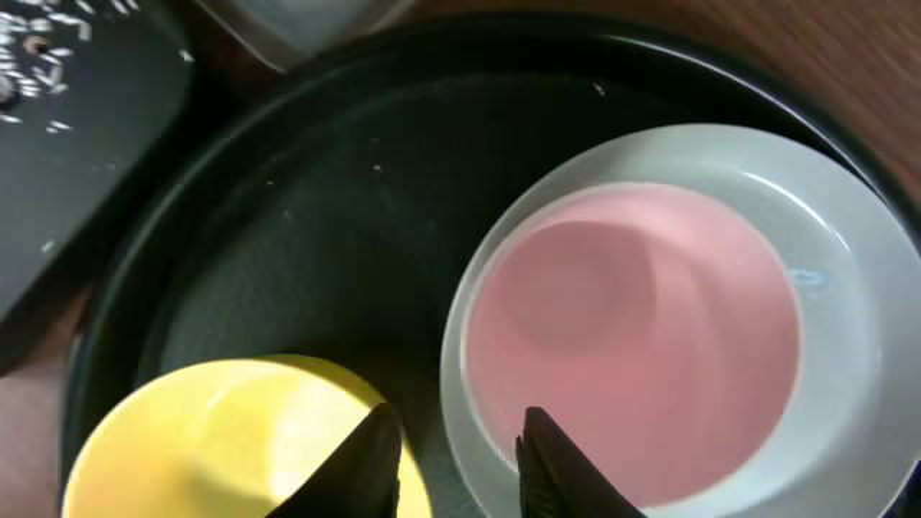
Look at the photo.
The along-axis distance from the fingertips to the yellow bowl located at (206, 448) works out to 2.8 inches.
To face the yellow bowl head-on, the hand should translate 4.2 inches to the left and 3.3 inches down.
The TCP must translate sideways to align with the round tray located at (298, 249), by 2.6 inches to the left.
To be level with the round tray located at (298, 249), the gripper must still advance 4.2 inches.
